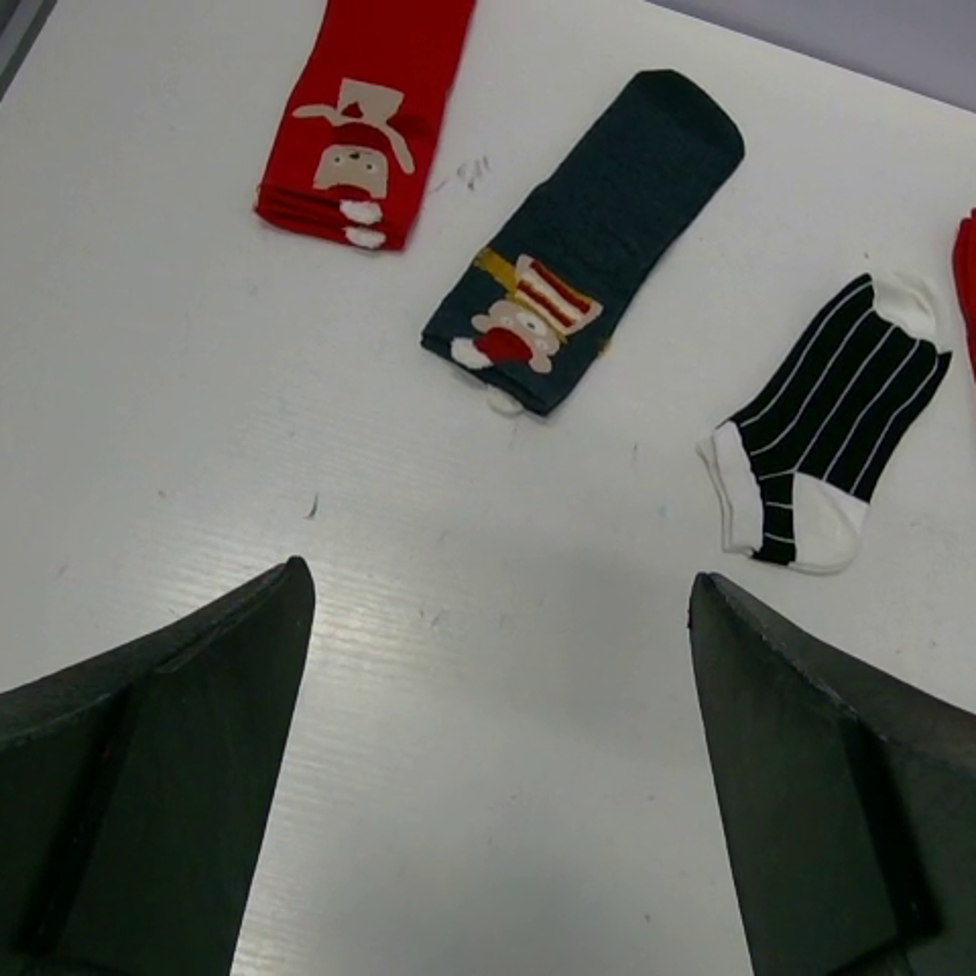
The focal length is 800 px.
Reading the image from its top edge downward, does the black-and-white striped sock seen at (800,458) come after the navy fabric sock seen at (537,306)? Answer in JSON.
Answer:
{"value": "yes"}
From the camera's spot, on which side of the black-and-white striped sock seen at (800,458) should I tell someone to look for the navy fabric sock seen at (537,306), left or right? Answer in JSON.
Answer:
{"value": "left"}
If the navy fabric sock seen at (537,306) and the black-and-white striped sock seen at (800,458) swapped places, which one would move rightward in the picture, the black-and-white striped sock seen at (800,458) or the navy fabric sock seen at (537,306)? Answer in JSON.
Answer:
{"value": "the navy fabric sock"}
